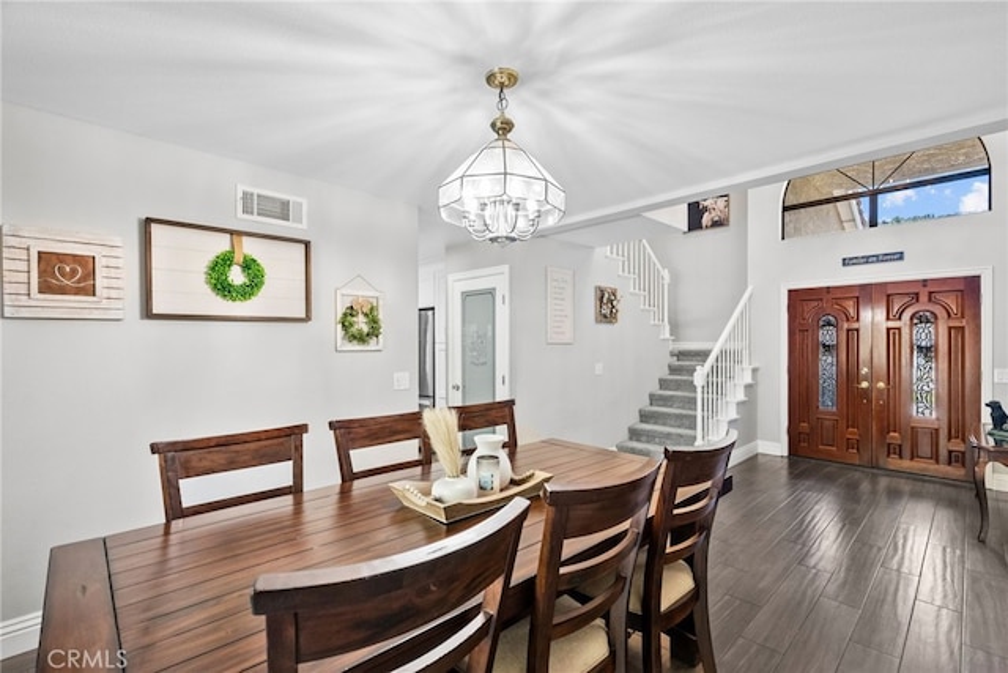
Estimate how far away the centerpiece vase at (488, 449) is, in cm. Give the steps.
Edge pixels: (493, 433), (493, 492)
Real size ≈ 22.5 cm
Size in the image = 492 − 433 = 59 px
Focal length ≈ 470 px
Depth = focal length × real size ÷ size in the image = 470 × 22.5 ÷ 59 = 179.2 cm
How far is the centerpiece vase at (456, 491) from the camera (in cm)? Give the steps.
Edge pixels: (430, 490), (476, 489)
Real size ≈ 15.8 cm
Size in the image = √((476 − 430)² + (490 − 489)²) = 46 px
Depth = focal length × real size ÷ size in the image = 470 × 15.8 ÷ 46 = 161.4 cm
